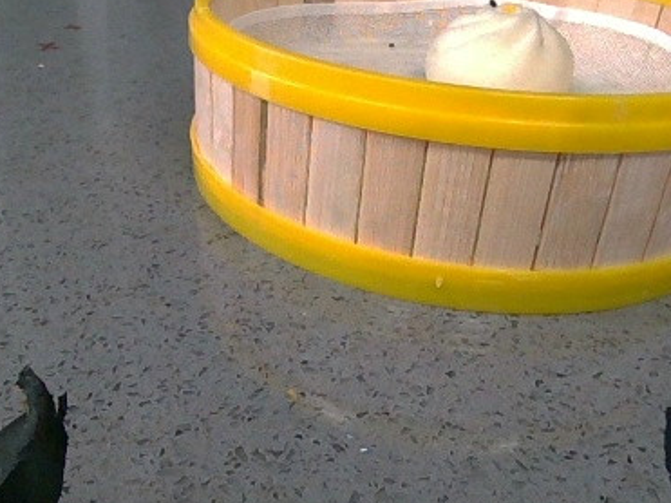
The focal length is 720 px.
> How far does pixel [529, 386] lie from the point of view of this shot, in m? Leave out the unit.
0.19
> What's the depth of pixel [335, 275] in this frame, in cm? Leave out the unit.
23
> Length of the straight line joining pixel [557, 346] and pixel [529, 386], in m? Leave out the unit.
0.02
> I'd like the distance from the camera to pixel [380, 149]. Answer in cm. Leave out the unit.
20
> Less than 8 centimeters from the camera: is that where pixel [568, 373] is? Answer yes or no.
No
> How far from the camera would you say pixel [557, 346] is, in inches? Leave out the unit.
8
